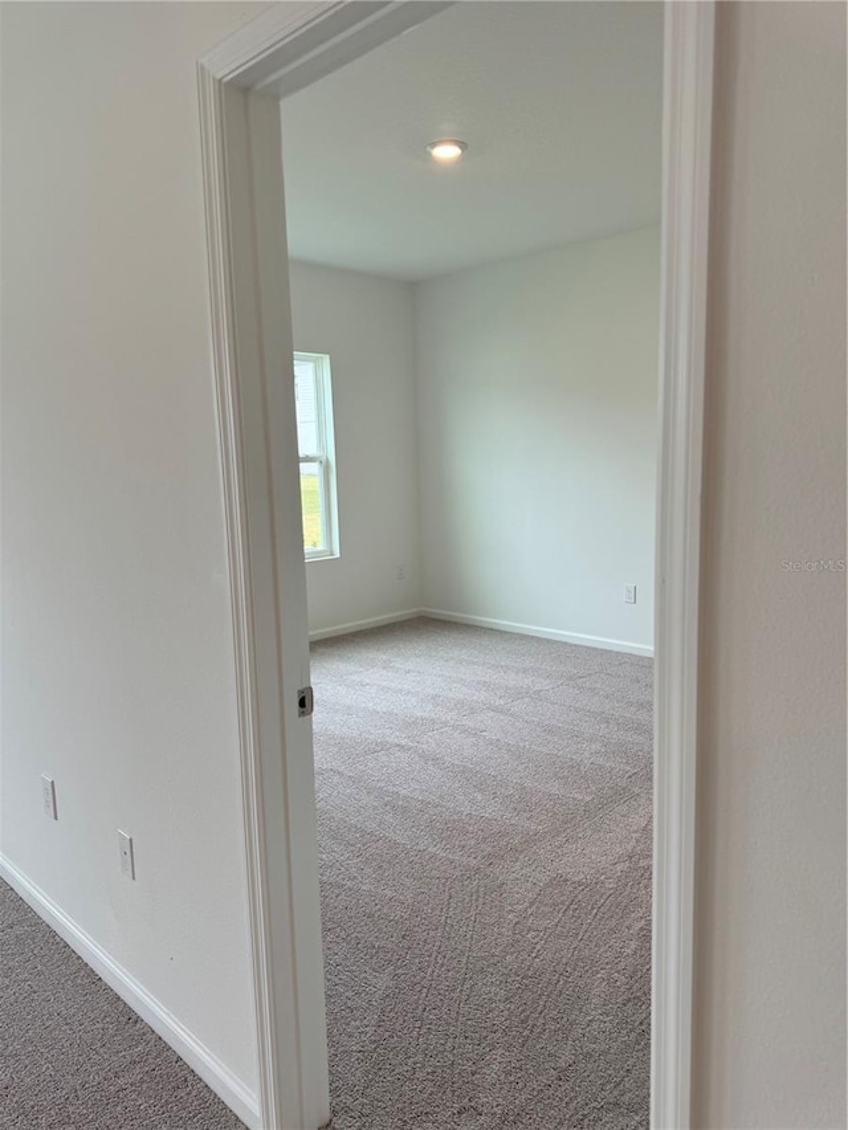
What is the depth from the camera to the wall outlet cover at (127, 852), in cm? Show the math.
Edges: (124, 831), (129, 879)
True size across the line of sight ≈ 11.5 cm
Apparent size = √((129 − 124)² + (879 − 831)²) = 48 px
Focal length ≈ 780 px
Depth = focal length × true size / apparent size = 780 × 11.5 / 48 = 186.9 cm
